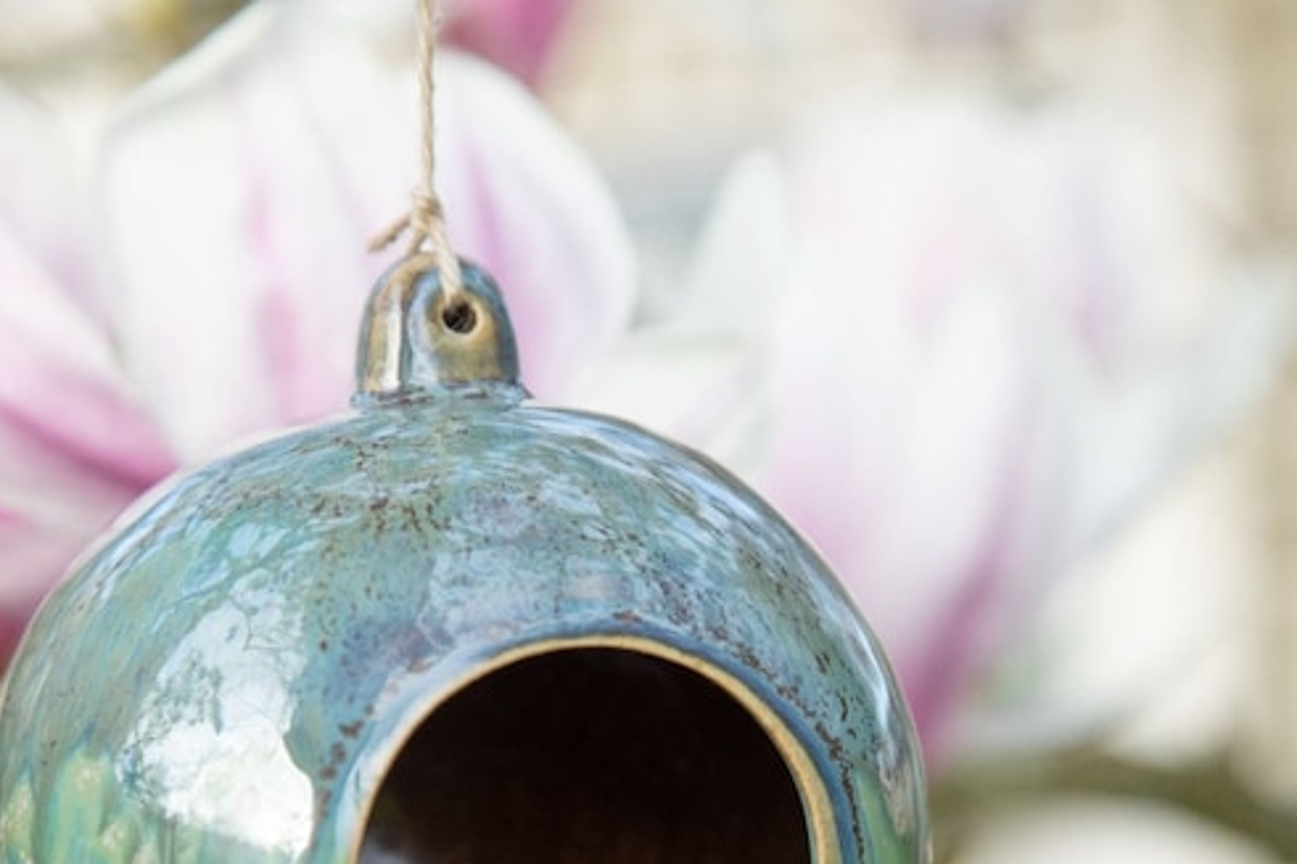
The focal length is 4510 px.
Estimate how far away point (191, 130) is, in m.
0.65
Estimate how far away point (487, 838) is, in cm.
63.4
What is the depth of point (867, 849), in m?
0.56
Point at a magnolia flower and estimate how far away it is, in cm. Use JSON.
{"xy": [962, 360], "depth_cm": 71.6}
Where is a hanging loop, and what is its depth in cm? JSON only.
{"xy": [434, 334], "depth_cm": 58.8}
